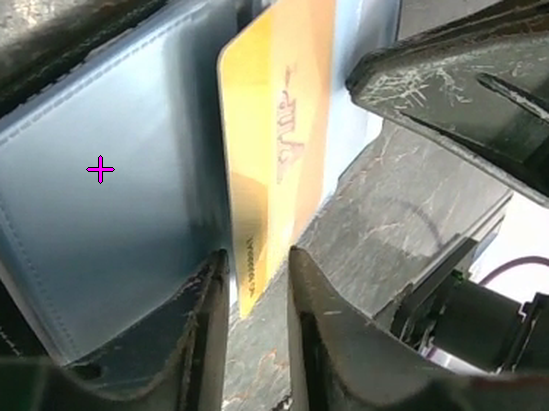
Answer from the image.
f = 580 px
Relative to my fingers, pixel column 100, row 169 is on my left.
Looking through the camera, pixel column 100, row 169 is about 4.1in away.
